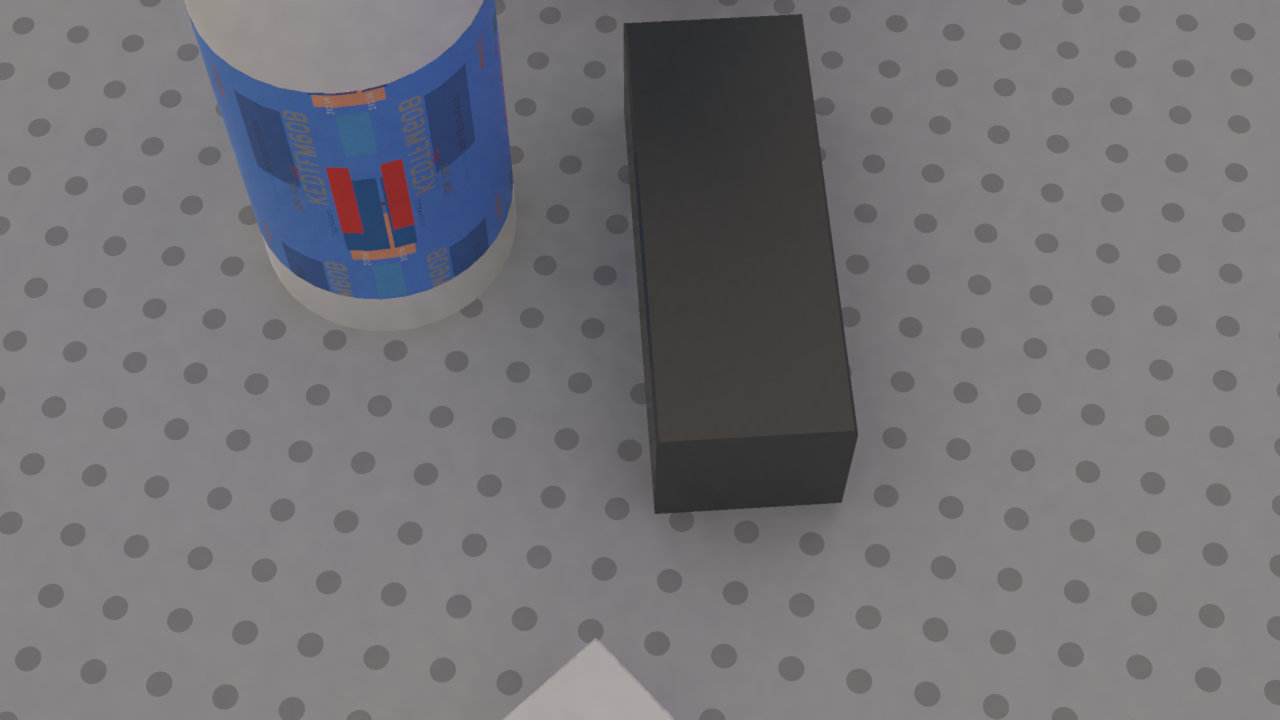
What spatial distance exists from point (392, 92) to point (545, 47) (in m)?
0.120

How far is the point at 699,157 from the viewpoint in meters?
0.411

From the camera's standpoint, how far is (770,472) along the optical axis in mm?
394

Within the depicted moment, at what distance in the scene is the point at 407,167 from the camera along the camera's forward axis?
0.376 meters

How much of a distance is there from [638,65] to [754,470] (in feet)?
0.317

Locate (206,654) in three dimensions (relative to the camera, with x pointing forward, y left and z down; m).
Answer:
(0.395, 0.091, 0.062)

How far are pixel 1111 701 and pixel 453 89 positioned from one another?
0.183 metres

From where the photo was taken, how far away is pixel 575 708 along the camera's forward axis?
36.1 cm

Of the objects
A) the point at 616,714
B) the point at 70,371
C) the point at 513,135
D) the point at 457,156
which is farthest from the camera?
the point at 513,135

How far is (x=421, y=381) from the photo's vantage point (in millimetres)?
425

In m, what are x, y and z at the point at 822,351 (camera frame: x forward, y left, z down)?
(0.389, -0.038, -0.002)

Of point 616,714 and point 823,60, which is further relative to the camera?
point 823,60

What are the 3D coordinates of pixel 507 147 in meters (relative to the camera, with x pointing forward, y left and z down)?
(0.414, 0.029, -0.047)

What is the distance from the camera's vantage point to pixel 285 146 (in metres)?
0.369

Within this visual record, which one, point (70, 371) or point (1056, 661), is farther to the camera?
point (70, 371)

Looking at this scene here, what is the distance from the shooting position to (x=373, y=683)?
39.2 cm

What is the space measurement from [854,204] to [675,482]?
0.092m

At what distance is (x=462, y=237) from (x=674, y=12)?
3.95 inches

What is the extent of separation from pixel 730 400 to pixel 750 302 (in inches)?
0.92

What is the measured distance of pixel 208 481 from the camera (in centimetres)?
41.3

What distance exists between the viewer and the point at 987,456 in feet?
1.368

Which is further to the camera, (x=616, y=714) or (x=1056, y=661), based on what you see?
(x=1056, y=661)

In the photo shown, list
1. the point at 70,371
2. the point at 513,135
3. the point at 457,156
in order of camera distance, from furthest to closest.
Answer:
the point at 513,135, the point at 70,371, the point at 457,156
